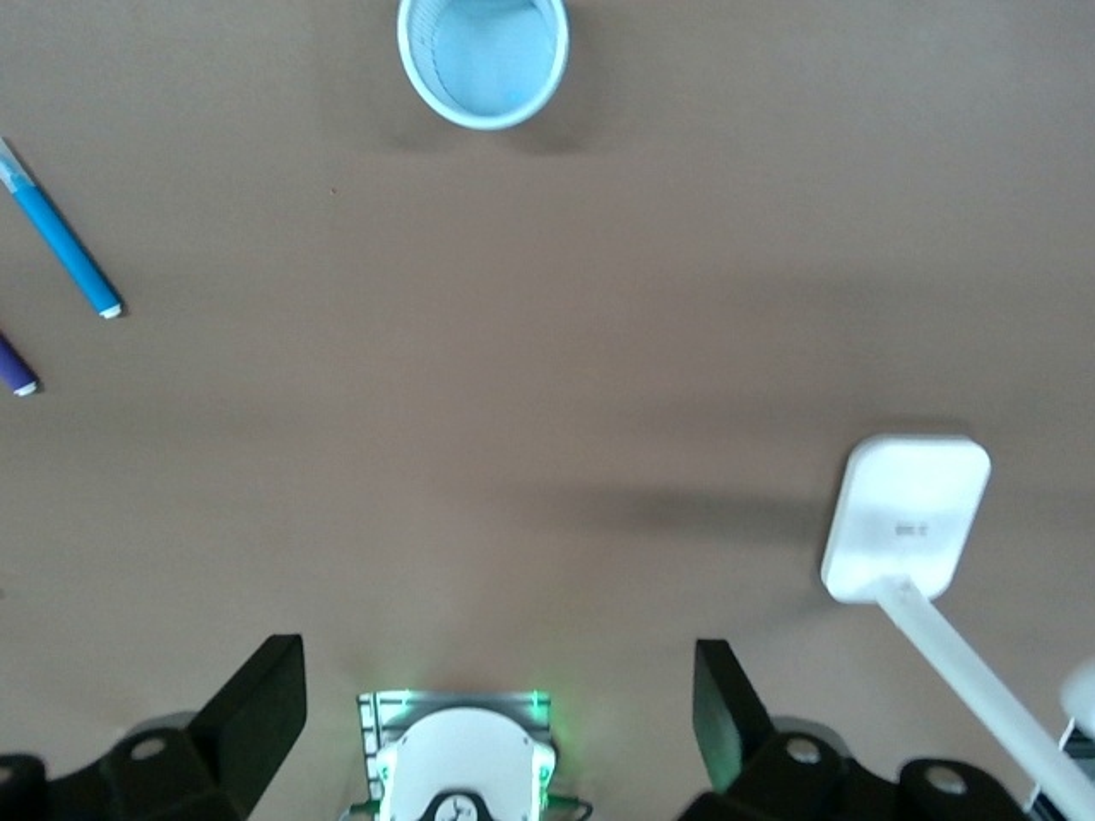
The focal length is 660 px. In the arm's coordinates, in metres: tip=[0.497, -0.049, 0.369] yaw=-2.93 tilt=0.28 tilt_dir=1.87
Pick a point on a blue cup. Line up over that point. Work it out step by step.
Blue cup: at (483, 57)
Going straight down, the gripper lands at: (519, 303)
Offset right in the image: about -0.019 m
Offset up in the image: about 0.168 m
Image right, in the arm's axes = (cos(yaw), sin(yaw)) = (cos(-2.93), sin(-2.93)) = (-0.978, -0.210)
Image up, in the arm's axes = (-sin(yaw), cos(yaw)) = (0.210, -0.978)
Move = offset right * image right + offset up * image up = -0.019 * (-0.978, -0.210) + 0.168 * (0.210, -0.978) = (0.054, -0.160) m
Goal = tip + move = (0.497, -0.049) + (0.054, -0.160) = (0.551, -0.209) m
Length of the move = sqrt(0.054^2 + (-0.160)^2) = 0.169 m
Already lined up (within 0.02 m)? 0.169 >= 0.02, so no
